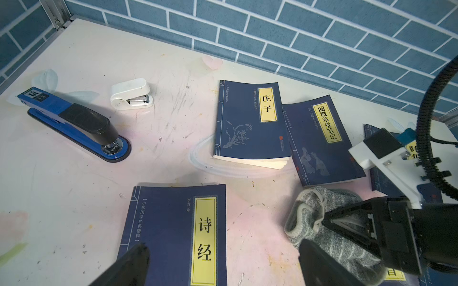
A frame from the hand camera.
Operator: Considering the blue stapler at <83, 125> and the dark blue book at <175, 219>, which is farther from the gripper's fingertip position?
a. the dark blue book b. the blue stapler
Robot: b
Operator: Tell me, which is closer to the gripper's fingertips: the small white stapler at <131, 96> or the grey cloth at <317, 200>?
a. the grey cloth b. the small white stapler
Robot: a
